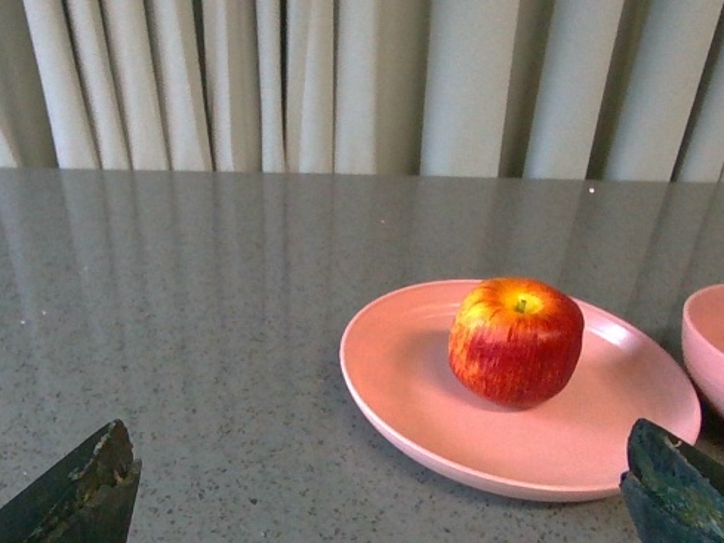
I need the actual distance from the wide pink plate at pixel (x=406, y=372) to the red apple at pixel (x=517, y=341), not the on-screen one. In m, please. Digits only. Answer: 0.082
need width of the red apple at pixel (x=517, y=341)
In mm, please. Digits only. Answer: 66
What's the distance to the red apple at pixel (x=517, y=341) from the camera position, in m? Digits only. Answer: 0.300
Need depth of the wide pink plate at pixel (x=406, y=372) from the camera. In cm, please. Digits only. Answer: 36.4
